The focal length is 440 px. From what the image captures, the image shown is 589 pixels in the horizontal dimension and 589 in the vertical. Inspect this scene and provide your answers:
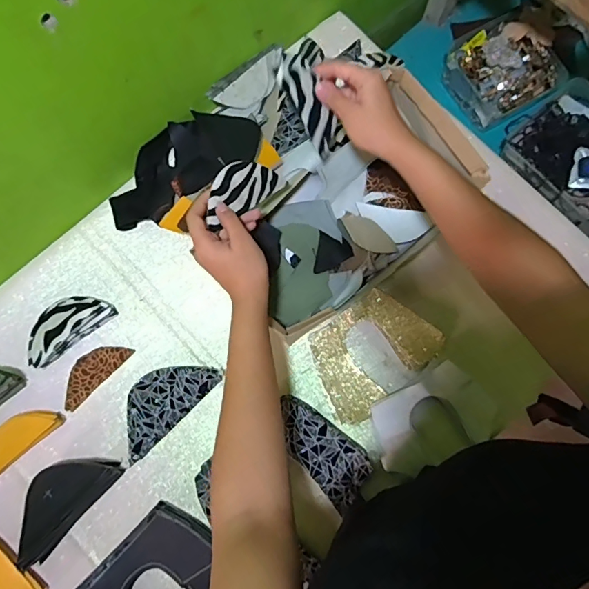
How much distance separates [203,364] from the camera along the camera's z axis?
59.6 centimetres

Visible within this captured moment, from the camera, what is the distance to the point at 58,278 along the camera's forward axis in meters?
0.616

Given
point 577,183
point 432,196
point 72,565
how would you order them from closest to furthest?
point 432,196 < point 72,565 < point 577,183

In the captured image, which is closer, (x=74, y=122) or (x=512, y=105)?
(x=74, y=122)

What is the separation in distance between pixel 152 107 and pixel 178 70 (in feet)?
0.193

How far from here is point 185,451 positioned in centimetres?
57.4

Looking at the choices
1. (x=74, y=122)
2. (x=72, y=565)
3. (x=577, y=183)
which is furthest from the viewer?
(x=577, y=183)

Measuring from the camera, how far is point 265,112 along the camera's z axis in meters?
0.629

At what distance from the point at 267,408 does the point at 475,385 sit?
0.306 m

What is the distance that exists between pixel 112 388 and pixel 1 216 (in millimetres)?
245

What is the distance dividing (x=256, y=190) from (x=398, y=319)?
0.258 metres

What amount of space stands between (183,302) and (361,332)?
24.9cm

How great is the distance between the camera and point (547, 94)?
0.784 m

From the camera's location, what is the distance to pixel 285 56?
67.3 centimetres

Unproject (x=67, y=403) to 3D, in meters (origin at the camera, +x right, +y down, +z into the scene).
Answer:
(-0.297, 0.142, 0.578)

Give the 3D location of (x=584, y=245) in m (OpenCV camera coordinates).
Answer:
(0.412, -0.070, 0.627)

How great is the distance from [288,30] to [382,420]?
569mm

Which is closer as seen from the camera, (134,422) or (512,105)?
(134,422)

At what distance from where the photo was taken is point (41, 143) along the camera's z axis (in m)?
0.456

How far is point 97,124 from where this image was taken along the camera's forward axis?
517mm

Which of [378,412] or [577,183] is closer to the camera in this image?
[378,412]

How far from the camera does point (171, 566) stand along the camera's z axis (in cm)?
52.3

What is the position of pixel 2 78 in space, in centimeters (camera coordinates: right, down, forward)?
(-25.3, -18.7, 38.2)
